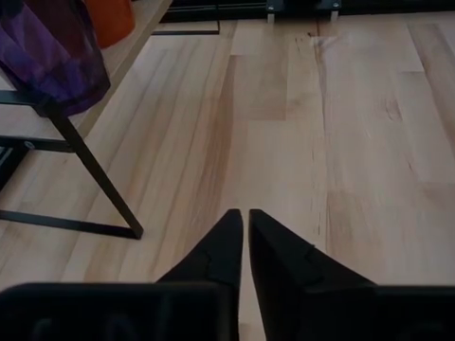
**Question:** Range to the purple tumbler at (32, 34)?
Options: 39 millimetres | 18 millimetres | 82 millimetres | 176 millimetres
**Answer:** 176 millimetres

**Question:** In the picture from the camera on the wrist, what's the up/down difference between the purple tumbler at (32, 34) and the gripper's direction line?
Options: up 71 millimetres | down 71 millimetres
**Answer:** up 71 millimetres

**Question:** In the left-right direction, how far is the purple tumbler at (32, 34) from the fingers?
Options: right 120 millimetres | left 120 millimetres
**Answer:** left 120 millimetres

